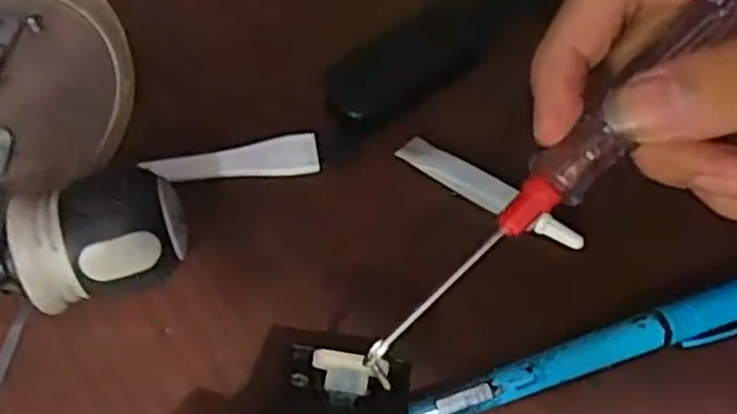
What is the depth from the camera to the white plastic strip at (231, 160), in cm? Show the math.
Opposite edges: (138, 166), (316, 140)
Real size across the line of sight: about 6.5 cm
Size in pixels = sqrt((316 - 138)^2 + (166 - 140)^2) = 180 px
Focal length: about 780 px
Depth = focal length * real size / size in pixels = 780 * 6.5 / 180 = 28.2 cm
